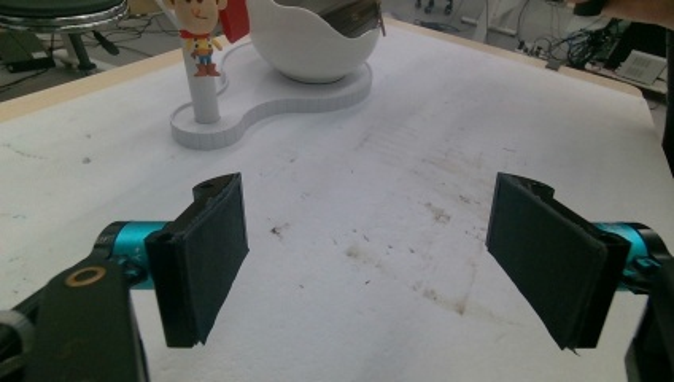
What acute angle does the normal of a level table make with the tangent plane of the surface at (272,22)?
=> around 1 deg
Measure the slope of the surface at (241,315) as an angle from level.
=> around 0 deg
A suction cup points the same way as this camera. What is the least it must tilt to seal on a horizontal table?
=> around 51 deg
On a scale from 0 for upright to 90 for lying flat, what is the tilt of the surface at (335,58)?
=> around 19 deg
